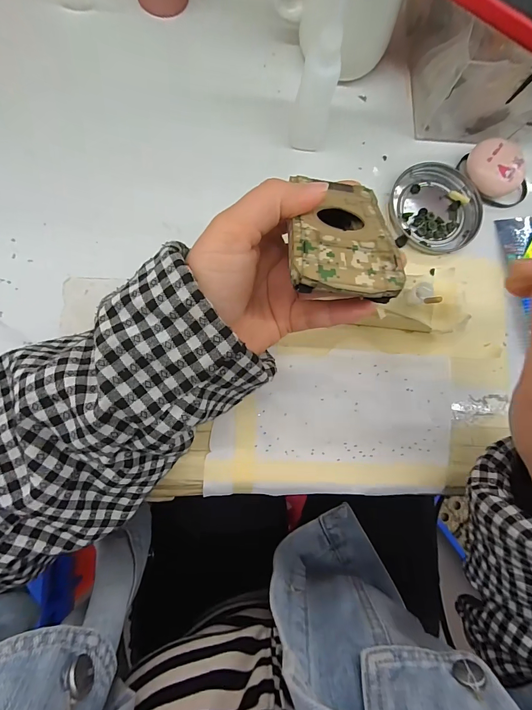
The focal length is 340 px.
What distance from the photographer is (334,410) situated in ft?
0.860

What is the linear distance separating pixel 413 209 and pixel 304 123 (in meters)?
0.115

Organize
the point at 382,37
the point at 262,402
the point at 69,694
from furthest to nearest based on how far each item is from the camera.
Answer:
the point at 382,37 > the point at 262,402 > the point at 69,694

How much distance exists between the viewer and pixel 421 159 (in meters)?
0.297

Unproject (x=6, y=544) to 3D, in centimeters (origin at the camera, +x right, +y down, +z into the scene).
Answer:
(-13.2, 9.6, 17.2)

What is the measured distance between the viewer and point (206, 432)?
24.9 centimetres

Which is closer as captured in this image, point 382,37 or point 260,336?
point 260,336

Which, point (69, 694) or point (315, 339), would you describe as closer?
point (69, 694)

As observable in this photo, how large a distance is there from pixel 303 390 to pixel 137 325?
0.146 meters

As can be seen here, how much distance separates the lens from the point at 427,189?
29.6 centimetres

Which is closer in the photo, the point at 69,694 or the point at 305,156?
the point at 69,694

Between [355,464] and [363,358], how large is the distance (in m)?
0.082

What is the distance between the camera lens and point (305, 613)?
25.1 centimetres

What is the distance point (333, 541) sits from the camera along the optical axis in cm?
42.0

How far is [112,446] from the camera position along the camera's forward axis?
0.529 feet

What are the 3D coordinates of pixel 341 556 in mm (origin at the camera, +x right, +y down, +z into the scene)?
(92, 244, 411)

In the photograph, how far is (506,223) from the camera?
0.299 metres

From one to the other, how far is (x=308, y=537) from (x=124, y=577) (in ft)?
0.790

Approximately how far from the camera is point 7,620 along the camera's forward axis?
19.5cm

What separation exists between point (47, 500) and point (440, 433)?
10.44 inches

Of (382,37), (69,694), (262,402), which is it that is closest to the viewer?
(69,694)

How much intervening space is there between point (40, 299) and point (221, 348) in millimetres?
187

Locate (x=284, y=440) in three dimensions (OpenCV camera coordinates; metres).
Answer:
(0.014, 0.064, 0.255)
